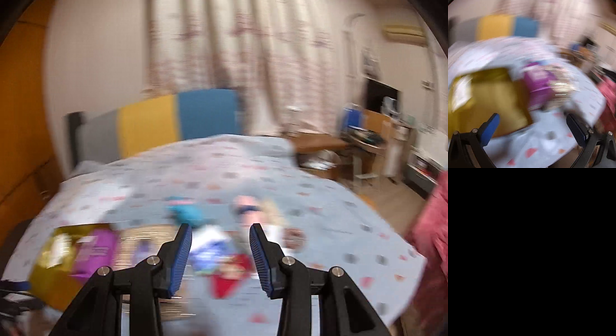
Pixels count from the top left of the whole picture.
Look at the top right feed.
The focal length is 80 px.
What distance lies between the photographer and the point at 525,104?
250 millimetres

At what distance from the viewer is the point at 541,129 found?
232mm

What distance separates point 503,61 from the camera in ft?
1.584

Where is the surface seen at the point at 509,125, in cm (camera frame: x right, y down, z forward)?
(-7.0, 12.9, 21.7)

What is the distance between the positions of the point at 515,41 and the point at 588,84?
840 millimetres

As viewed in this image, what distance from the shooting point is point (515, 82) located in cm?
31.8

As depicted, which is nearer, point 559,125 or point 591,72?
point 559,125

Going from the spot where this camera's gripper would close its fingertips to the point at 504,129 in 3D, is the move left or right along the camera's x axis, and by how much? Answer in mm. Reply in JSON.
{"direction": "left", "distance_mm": 86}

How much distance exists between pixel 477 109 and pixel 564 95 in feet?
0.996

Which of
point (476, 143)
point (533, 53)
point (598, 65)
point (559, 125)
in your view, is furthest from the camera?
point (598, 65)

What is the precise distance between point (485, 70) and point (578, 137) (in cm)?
37.8

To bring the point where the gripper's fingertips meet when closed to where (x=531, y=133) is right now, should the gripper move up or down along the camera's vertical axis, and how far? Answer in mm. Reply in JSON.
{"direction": "down", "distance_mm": 109}

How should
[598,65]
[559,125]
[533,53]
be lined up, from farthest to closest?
[598,65], [533,53], [559,125]

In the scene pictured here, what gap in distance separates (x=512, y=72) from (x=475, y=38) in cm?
73.3

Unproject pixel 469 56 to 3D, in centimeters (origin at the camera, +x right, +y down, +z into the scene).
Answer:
(-41.4, -19.0, 38.0)

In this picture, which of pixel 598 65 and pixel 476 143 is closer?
pixel 476 143

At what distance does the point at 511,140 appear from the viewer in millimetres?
180

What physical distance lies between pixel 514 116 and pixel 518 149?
0.360 ft

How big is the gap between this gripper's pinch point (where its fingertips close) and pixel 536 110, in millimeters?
167

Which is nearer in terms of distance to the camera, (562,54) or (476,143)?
(476,143)

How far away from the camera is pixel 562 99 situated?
0.827ft

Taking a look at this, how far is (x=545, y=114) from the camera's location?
0.925 ft

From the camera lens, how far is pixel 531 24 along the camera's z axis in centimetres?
84.3

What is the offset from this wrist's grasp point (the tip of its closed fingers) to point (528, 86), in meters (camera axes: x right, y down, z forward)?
(-0.012, -0.038, 0.097)

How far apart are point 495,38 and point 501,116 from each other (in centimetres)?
88.4

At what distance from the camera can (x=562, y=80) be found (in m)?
0.298

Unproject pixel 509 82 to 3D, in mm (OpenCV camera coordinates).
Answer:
(-101, -9, 354)
